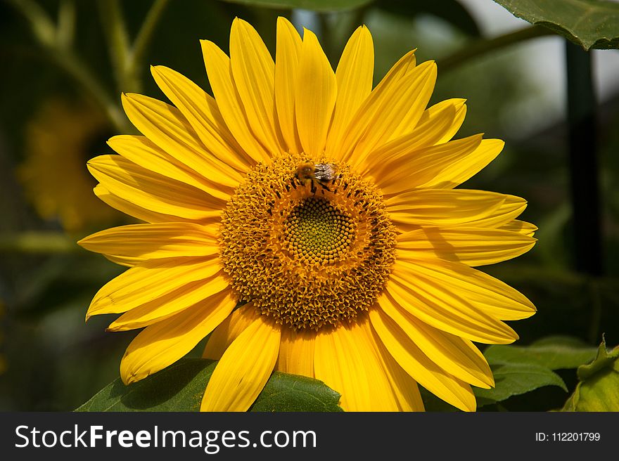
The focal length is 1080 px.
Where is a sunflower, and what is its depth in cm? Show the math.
Position in the image: (308, 228)
Edge pixels: (90, 161), (533, 306)
Size in pixels = sqrt((533 - 90)**2 + (306 - 161)**2) = 466 px
Real size ~ 14.7 cm
Distance from the camera = focal length * real size / size in pixels = 1080 * 14.7 / 466 = 34.1 cm
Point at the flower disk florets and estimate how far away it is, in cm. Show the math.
Position in the image: (307, 244)
Edge pixels: (228, 203), (384, 283)
Size in pixels = sqrt((384 - 228)**2 + (283 - 203)**2) = 175 px
Real size ~ 5.7 cm
Distance from the camera = focal length * real size / size in pixels = 1080 * 5.7 / 175 = 35.2 cm
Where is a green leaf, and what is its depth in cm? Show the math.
Position in the image: (194, 384)
Edge pixels: (82, 405), (337, 394)
Size in pixels = sqrt((337 - 82)**2 + (405 - 394)**2) = 255 px
Real size ~ 7.9 cm
Distance from the camera = focal length * real size / size in pixels = 1080 * 7.9 / 255 = 33.5 cm
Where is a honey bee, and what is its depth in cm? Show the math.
Position in the image: (316, 175)
Edge pixels: (295, 175), (339, 175)
Size in pixels = 339 - 295 = 44 px
Real size ~ 1.4 cm
Distance from the camera = focal length * real size / size in pixels = 1080 * 1.4 / 44 = 34.4 cm
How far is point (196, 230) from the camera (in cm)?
35.1
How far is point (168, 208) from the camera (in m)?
0.346
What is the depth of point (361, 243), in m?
0.354
